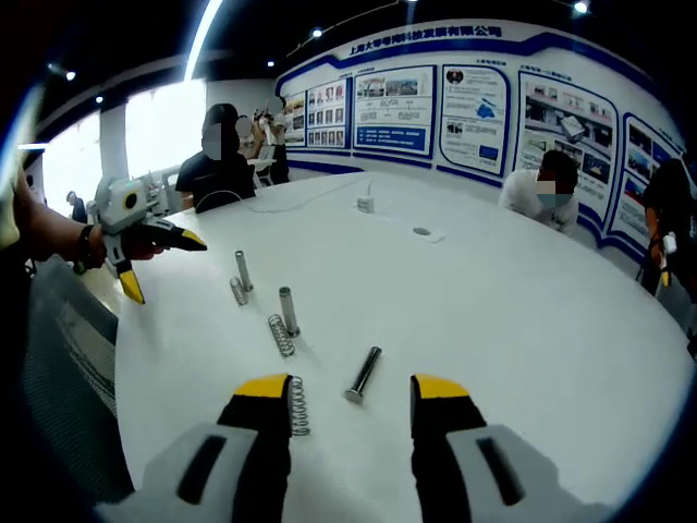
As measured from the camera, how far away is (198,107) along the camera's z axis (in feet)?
8.82

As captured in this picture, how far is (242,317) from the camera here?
0.25 m

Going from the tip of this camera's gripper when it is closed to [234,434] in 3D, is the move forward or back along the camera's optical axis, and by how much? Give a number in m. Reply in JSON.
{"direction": "back", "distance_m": 0.070}

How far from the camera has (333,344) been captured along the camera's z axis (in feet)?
0.75

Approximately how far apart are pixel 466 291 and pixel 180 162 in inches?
183.57

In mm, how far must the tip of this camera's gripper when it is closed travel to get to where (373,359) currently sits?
81

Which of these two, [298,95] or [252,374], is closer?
[252,374]

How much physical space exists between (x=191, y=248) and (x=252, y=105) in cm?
501.6

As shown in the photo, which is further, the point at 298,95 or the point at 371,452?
the point at 298,95

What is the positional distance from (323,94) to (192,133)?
2.49 meters

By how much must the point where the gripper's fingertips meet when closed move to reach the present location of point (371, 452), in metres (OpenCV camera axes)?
(0.011, 0.078, 0.007)

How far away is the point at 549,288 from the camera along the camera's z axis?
0.31 m

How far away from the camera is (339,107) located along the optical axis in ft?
8.65

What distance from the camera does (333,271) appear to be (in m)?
0.34

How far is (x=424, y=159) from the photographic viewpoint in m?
2.12

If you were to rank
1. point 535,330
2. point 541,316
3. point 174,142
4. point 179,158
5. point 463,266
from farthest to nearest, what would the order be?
point 179,158 > point 174,142 > point 463,266 > point 541,316 > point 535,330

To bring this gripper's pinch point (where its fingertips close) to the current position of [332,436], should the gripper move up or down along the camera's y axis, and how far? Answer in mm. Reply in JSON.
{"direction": "down", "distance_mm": 69}

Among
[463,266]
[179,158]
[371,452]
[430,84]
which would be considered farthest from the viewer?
[179,158]

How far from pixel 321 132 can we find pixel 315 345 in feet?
12.00

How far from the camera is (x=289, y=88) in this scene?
326.5 cm

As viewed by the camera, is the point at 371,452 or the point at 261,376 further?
the point at 261,376

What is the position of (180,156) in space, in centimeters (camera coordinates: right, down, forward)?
(-310.8, -202.9, 290.3)

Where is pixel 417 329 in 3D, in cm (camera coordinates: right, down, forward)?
(7.4, 6.9, 24.6)

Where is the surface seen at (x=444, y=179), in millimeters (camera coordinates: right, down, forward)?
(922, -894, 2041)

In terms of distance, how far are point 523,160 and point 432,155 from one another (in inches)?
36.54

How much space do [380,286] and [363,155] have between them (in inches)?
111.16

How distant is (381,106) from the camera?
216.3 centimetres
